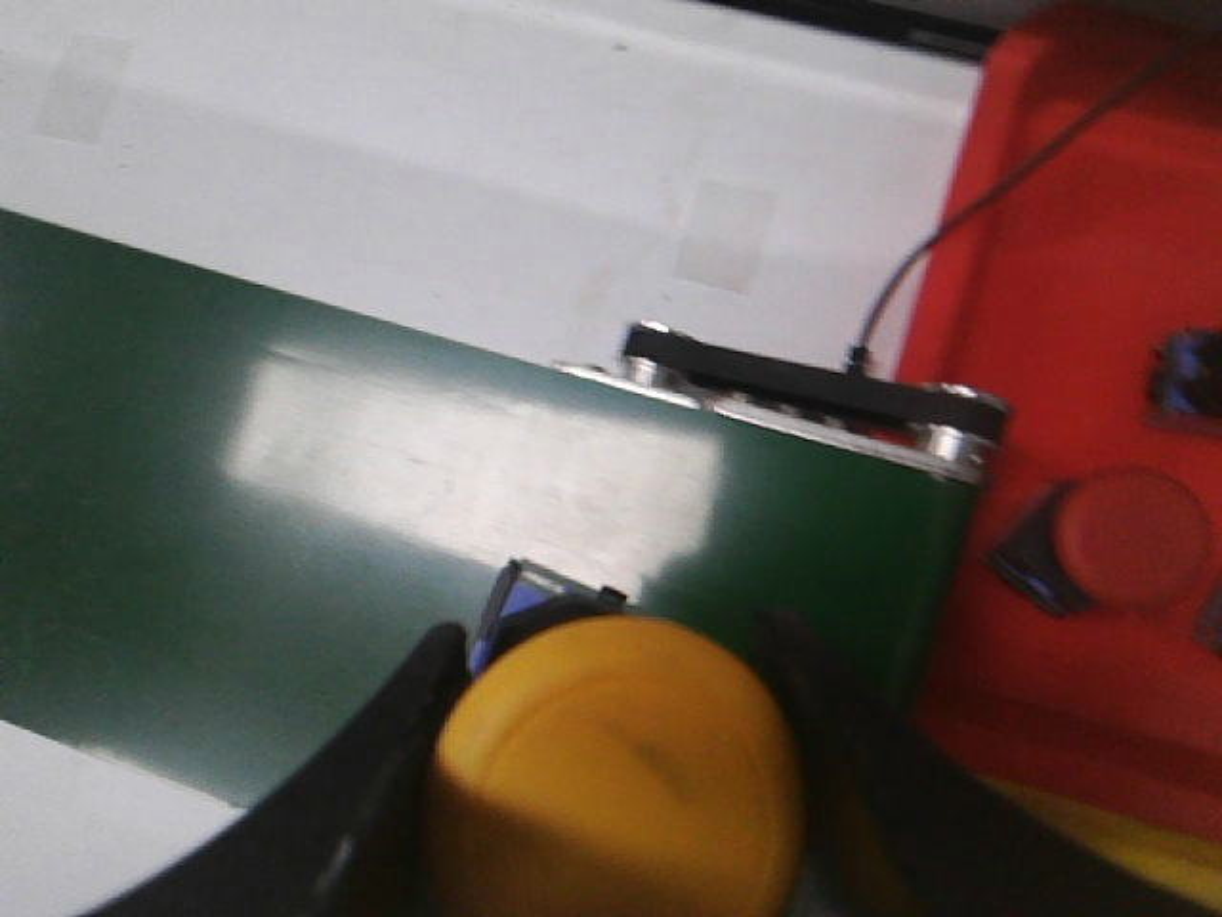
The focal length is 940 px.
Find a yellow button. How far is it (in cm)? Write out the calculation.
Pixel: (617, 778)
Opposite edges: (436, 766), (797, 766)
Apparent size = 797 - 436 = 361 px
Actual size: about 3.4 cm
Depth = focal length * actual size / apparent size = 940 * 3.4 / 361 = 8.9 cm
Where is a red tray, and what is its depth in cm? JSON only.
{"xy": [1054, 295], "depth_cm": 33.2}
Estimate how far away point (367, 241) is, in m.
0.369
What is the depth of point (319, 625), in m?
0.275
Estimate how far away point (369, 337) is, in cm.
28.7
